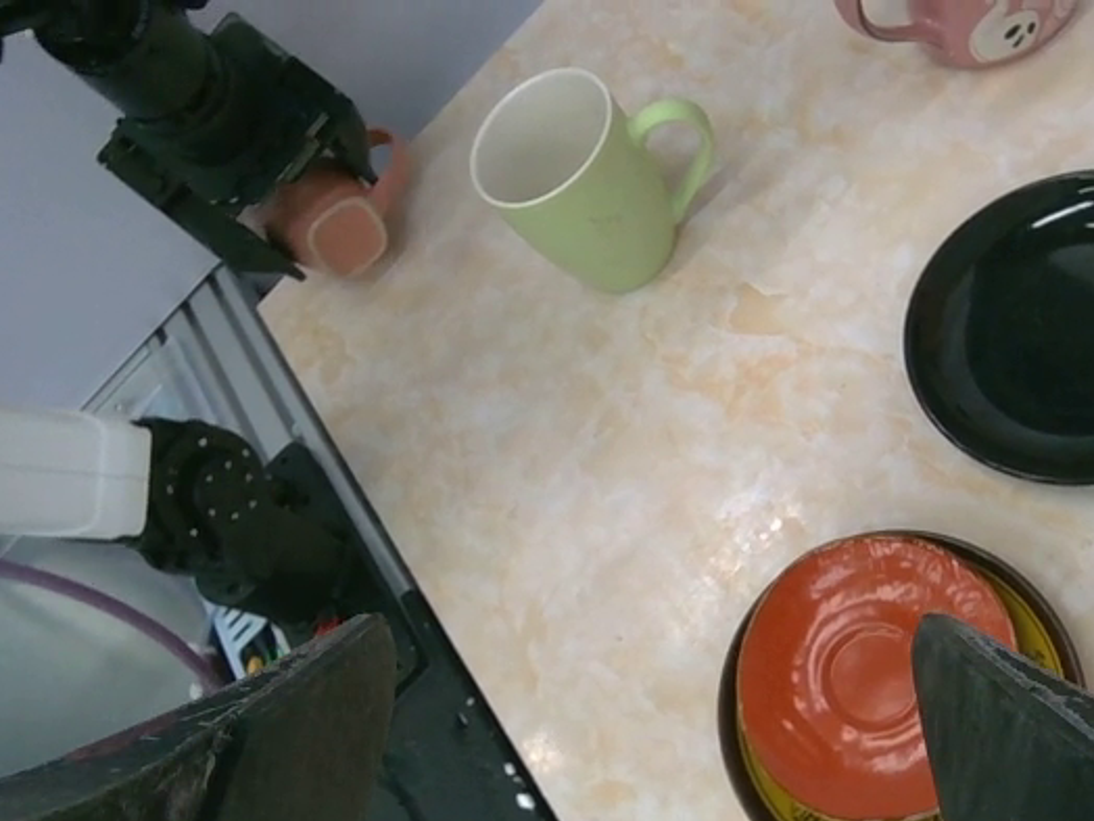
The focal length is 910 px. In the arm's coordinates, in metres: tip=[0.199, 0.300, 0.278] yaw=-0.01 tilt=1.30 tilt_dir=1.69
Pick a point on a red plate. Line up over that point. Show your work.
Red plate: pixel (827, 688)
Spot straight below the gripper: (918, 787)
Error right in the picture ≈ -0.031 m
Error up in the picture ≈ 0.040 m
Picture right, in the arm's axes = (cos(yaw), sin(yaw)) = (cos(-0.01), sin(-0.01)) = (1.000, -0.010)
Picture up, in the arm's axes = (-sin(yaw), cos(yaw)) = (0.010, 1.000)
Move = error right · picture right + error up · picture up = -0.031 · (1.000, -0.010) + 0.040 · (0.010, 1.000) = (-0.031, 0.040) m
Target = tip + move = (0.199, 0.300) + (-0.031, 0.040) = (0.168, 0.340) m
Distance to move = √((-0.031)² + 0.040²) = 0.051 m
Lined up before moving (within 0.02 m)? 0.051 ≥ 0.02, so no
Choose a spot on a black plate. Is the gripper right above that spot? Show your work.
Black plate: pixel (1072, 324)
Spot straight below the gripper: (918, 787)
Error right in the picture ≈ 0.090 m
Error up in the picture ≈ 0.191 m
Picture right, in the arm's axes = (cos(yaw), sin(yaw)) = (cos(-0.01), sin(-0.01)) = (1.000, -0.010)
Picture up, in the arm's axes = (-sin(yaw), cos(yaw)) = (0.010, 1.000)
Move = error right · picture right + error up · picture up = 0.090 · (1.000, -0.010) + 0.191 · (0.010, 1.000) = (0.092, 0.190) m
Target = tip + move = (0.199, 0.300) + (0.092, 0.190) = (0.291, 0.490) m
Distance to move = √(0.092² + 0.190²) = 0.211 m
Lined up (within 0.02 m)? 0.211 ≥ 0.02, so no
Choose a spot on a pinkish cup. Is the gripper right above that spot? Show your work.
Pinkish cup: pixel (986, 42)
Spot straight below the gripper: (918, 787)
Error right in the picture ≈ 0.077 m
Error up in the picture ≈ 0.349 m
Picture right, in the arm's axes = (cos(yaw), sin(yaw)) = (cos(-0.01), sin(-0.01)) = (1.000, -0.010)
Picture up, in the arm's axes = (-sin(yaw), cos(yaw)) = (0.010, 1.000)
Move = error right · picture right + error up · picture up = 0.077 · (1.000, -0.010) + 0.349 · (0.010, 1.000) = (0.080, 0.348) m
Target = tip + move = (0.199, 0.300) + (0.080, 0.348) = (0.279, 0.648) m
Distance to move = √(0.080² + 0.348²) = 0.357 m
Lined up (within 0.02 m)? 0.357 ≥ 0.02, so no
